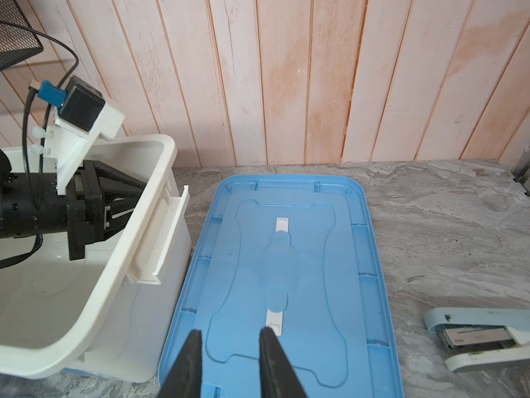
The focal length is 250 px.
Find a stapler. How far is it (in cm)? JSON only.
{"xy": [492, 337], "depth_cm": 23.6}
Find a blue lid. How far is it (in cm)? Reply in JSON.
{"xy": [285, 262], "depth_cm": 34.4}
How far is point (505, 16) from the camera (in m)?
0.300
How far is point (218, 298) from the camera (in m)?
0.326
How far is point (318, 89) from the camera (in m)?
0.393
